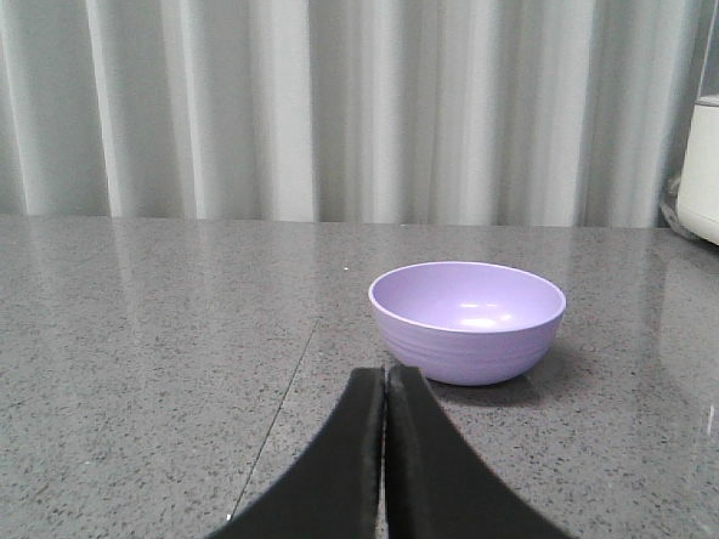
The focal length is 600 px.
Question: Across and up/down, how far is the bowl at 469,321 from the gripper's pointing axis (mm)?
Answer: Right 65 mm, then down 138 mm.

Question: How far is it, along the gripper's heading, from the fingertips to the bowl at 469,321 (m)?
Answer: 0.311 m.

